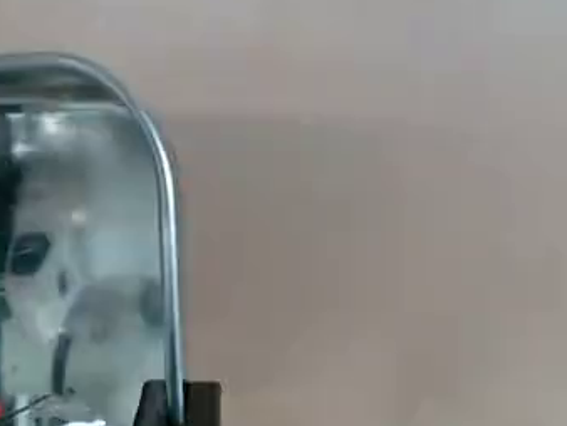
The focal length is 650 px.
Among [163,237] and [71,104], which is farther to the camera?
[71,104]

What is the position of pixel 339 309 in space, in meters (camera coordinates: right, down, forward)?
(0.049, 0.086, 0.593)

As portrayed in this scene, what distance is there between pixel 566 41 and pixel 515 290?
0.862 feet

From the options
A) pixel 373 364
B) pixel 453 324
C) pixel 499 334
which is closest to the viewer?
pixel 373 364

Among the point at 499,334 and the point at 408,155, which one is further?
the point at 499,334

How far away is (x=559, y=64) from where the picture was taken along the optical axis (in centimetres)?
66.6

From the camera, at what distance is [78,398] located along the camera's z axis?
0.627 feet

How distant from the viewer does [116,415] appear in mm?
191

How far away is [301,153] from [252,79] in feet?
0.249

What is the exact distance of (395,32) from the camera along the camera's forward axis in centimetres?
54.7

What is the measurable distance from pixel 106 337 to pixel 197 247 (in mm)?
313

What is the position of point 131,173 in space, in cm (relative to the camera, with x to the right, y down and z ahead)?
(-4.0, -1.0, 16.9)

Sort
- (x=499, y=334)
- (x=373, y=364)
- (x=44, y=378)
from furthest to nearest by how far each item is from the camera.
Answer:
(x=499, y=334), (x=373, y=364), (x=44, y=378)

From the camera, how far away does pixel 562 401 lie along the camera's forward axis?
824mm

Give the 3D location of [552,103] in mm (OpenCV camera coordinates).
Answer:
(270, -112, 675)

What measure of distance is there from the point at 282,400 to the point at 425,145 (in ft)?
0.856

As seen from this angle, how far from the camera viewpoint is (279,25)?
0.486 metres

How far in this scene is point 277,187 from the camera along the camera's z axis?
0.522 m

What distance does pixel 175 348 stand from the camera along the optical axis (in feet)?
0.434

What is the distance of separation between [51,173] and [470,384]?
0.637 m

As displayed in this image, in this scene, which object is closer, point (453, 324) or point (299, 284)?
point (299, 284)

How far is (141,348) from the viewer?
0.183m

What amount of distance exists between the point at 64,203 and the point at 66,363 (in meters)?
0.049
